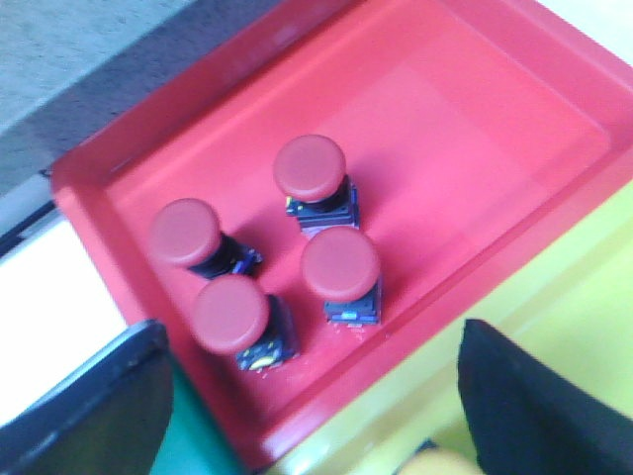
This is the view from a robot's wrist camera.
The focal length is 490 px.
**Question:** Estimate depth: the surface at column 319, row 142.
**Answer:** 25.2 cm

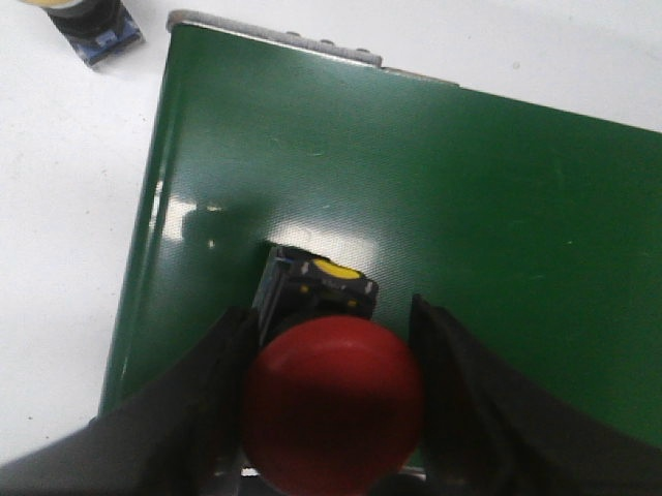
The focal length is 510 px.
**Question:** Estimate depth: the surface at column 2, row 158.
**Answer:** 23.7 cm

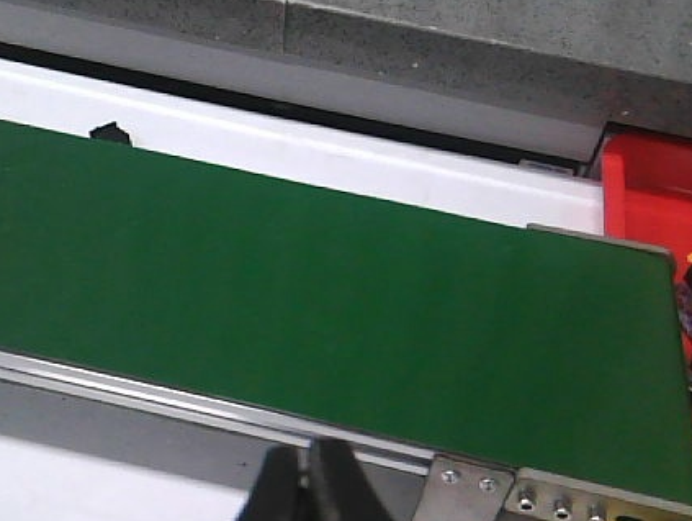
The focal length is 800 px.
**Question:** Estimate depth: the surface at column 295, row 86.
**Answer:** 58.6 cm

